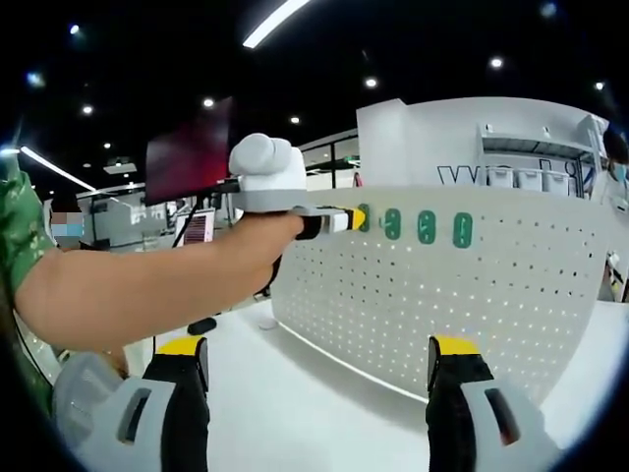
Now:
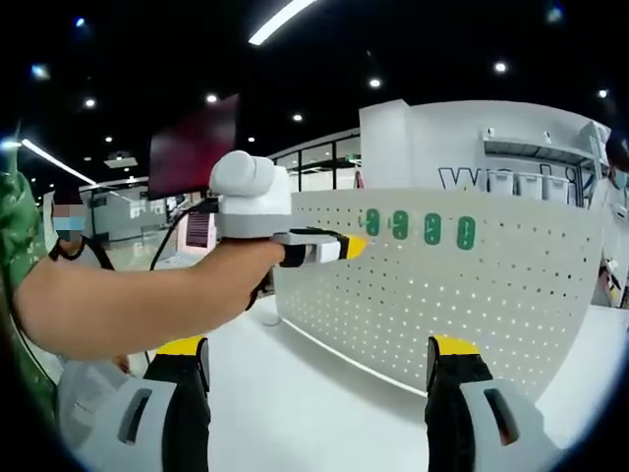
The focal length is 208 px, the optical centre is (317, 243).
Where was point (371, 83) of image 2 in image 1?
[368, 82]
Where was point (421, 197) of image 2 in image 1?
[418, 193]
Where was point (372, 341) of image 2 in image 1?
[368, 346]
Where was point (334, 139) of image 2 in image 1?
[332, 140]
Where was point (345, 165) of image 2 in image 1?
[344, 166]
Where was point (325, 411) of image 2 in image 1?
[320, 417]
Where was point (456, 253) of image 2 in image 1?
[453, 252]
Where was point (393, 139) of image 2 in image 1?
[391, 138]
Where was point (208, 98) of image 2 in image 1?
[205, 102]
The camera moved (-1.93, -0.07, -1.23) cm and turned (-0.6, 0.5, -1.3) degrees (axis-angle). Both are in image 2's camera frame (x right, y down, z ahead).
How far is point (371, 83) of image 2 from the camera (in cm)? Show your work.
Match in image 1: (368, 82)
Lens distortion: too large to triangulate
Estimated depth ~ 192.0 cm
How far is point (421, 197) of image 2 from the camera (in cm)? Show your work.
Match in image 1: (418, 193)
Lens distortion: too large to triangulate
Estimated depth ~ 26.9 cm
